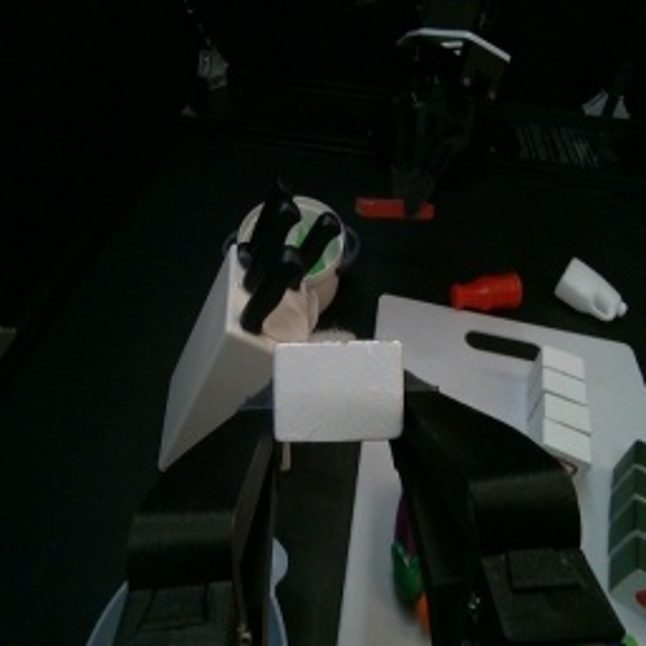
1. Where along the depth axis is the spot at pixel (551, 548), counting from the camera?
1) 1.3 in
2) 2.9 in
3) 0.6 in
2
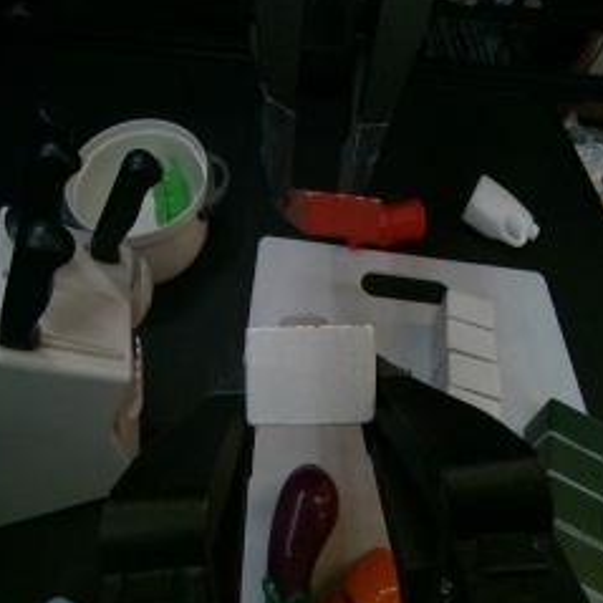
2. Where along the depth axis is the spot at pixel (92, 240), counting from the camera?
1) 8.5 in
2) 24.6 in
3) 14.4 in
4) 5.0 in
1
